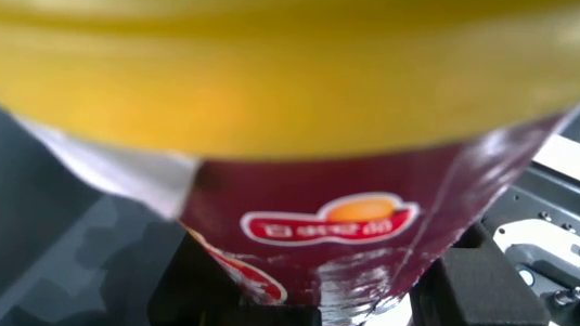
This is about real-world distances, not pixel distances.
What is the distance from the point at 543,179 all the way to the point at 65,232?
0.488m

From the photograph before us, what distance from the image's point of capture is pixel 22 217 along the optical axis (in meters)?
0.215

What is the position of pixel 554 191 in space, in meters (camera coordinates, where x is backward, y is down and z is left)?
(-0.414, 0.034, -0.316)

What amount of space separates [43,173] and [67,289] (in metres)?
0.074

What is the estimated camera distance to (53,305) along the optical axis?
0.663 feet

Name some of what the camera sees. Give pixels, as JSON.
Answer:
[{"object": "can", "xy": [329, 218]}]

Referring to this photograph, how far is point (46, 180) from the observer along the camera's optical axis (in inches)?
8.82

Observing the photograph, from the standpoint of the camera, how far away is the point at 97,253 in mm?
215

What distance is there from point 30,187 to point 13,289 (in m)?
0.060

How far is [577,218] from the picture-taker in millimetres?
404

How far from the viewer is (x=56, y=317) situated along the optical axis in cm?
20.1

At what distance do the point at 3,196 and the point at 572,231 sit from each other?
53.1cm

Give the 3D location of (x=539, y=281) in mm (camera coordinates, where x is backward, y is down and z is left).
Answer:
(-376, 128, -270)

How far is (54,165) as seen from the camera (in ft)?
0.748

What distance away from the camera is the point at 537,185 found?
0.421 m
